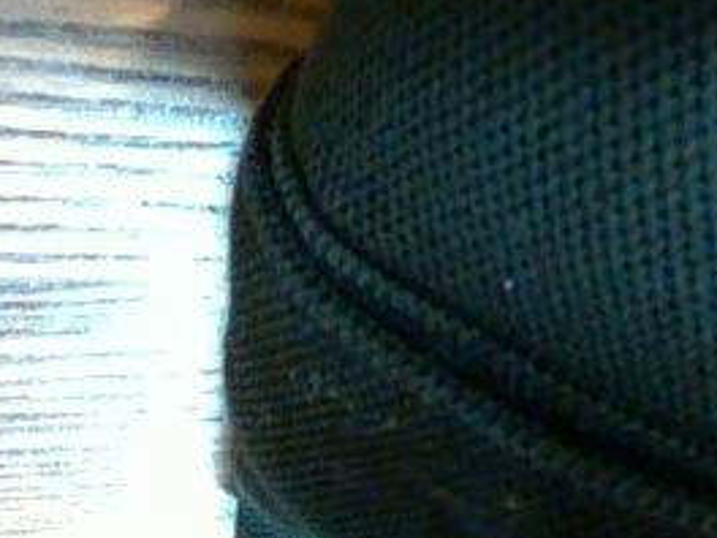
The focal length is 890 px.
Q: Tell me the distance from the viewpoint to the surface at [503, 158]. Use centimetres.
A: 6 centimetres
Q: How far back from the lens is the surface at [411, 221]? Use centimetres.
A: 7 centimetres
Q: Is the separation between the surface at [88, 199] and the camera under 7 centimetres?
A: no
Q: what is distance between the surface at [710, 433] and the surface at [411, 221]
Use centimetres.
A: 3 centimetres
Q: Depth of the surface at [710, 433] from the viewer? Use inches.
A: 3 inches
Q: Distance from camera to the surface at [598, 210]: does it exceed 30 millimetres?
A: yes
